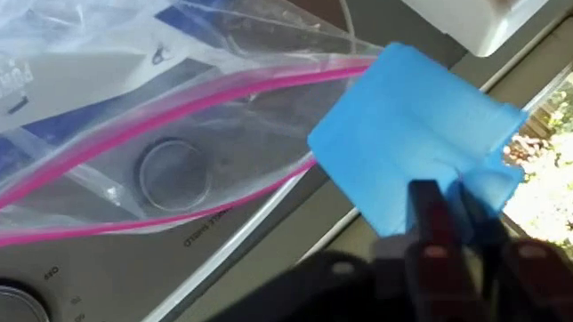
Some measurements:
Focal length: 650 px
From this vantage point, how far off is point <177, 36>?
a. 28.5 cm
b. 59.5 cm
a
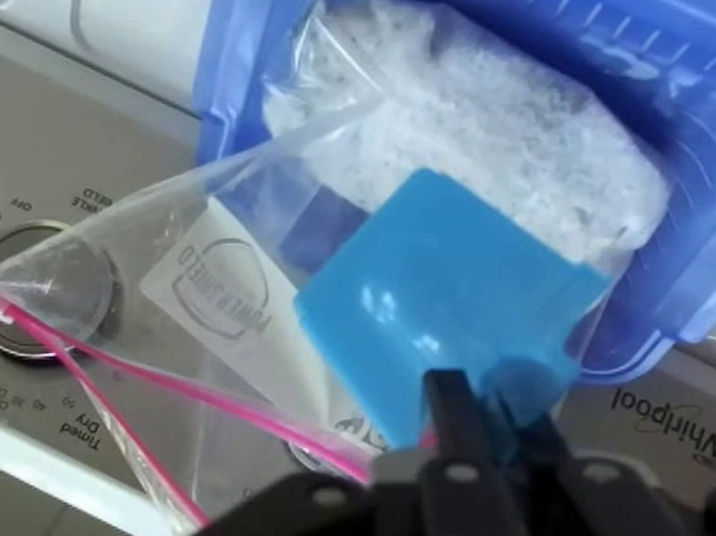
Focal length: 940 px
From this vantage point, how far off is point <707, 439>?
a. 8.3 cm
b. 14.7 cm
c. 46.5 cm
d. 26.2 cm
c
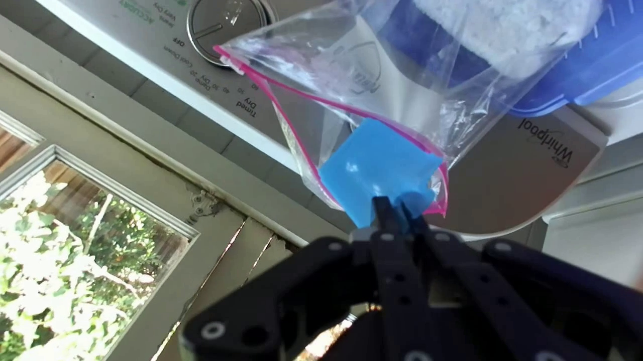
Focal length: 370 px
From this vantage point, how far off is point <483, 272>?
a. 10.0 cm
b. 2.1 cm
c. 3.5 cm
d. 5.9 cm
a
